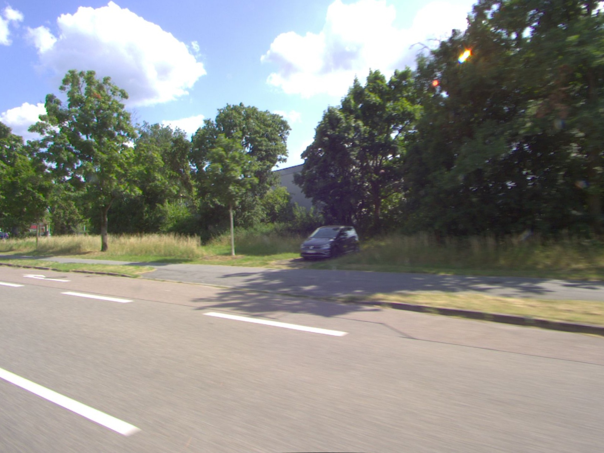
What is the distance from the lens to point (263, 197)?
4186 cm

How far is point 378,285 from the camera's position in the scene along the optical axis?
33.5 feet

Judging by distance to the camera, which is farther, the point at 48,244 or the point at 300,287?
the point at 48,244

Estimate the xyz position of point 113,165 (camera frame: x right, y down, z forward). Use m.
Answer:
(-12.88, -3.97, 26.15)

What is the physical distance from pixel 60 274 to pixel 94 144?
48.9 feet

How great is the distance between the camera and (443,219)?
16235mm

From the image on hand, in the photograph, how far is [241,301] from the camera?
353 inches

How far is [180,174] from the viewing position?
147ft

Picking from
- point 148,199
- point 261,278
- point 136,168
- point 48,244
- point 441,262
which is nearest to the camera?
point 261,278

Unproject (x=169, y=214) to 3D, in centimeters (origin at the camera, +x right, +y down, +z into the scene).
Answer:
(-1473, -124, 4227)

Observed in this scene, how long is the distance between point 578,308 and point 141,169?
29706mm

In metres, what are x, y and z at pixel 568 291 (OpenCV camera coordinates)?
(6.19, 1.45, 8.25)

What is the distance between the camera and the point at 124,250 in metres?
26.2

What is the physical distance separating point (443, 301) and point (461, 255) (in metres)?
7.28

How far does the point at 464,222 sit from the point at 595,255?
203 inches

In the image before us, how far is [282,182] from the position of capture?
49487mm

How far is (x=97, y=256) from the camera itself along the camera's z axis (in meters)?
24.4

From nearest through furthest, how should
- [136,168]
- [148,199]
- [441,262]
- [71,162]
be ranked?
[441,262] → [71,162] → [136,168] → [148,199]

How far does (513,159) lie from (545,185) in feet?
5.39

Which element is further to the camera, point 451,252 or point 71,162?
point 71,162

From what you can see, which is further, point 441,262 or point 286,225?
point 286,225

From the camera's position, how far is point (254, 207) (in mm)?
37341

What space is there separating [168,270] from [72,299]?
6.85 metres
